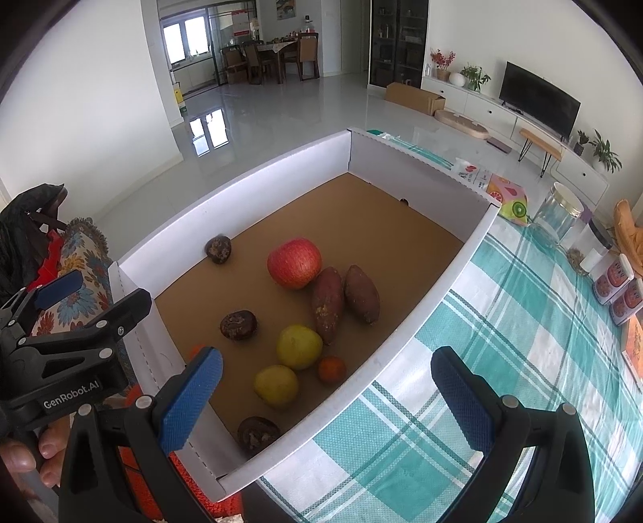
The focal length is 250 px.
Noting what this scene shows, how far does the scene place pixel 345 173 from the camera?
0.477 metres

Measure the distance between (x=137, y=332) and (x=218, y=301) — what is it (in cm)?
13.5

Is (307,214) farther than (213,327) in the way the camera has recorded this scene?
Yes

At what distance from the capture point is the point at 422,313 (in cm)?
20.3

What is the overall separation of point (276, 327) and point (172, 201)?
1471mm

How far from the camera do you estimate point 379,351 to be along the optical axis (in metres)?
0.186

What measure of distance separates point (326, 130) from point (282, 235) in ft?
5.916

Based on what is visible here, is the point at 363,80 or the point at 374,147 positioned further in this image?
the point at 363,80

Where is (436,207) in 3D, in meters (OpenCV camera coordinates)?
(0.187, -0.116, 0.375)

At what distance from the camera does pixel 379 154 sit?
0.396 m

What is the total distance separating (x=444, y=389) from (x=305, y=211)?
372 mm

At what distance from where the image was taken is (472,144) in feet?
5.699

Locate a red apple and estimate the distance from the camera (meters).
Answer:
[294, 262], 0.285 meters

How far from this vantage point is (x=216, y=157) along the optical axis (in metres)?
1.603

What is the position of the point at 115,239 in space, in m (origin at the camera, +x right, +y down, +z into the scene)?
(-1.335, -0.236, 1.146)

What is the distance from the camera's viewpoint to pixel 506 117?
1597 millimetres

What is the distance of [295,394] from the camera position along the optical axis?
22.9 cm

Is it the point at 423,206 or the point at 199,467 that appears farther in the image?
the point at 423,206

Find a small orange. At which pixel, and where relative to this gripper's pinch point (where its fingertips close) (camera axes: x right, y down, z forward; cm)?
(332, 369), offset (0.6, 6.0, 11.7)
